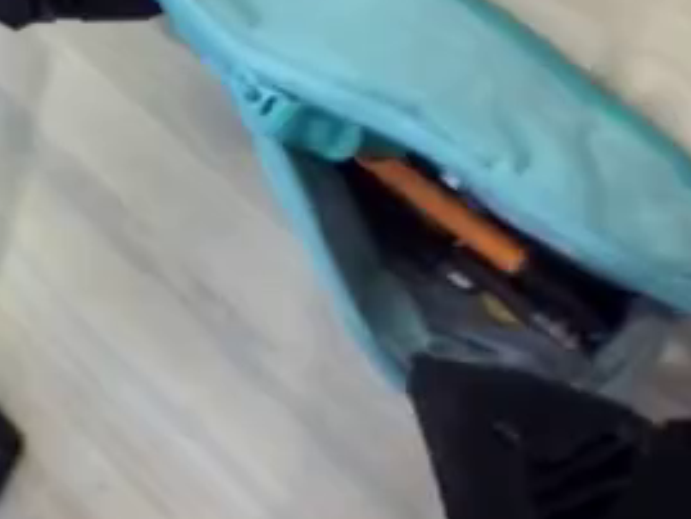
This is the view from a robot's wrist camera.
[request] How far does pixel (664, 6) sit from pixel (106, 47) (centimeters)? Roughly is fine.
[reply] Approx. 25 centimeters
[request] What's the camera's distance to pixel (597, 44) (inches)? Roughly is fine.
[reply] Approx. 14 inches
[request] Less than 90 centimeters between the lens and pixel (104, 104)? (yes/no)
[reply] Yes
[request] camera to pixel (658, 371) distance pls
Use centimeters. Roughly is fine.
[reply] Approx. 35 centimeters
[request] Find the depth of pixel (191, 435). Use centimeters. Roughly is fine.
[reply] Approx. 45 centimeters
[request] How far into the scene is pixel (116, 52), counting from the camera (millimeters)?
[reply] Approx. 455 millimeters
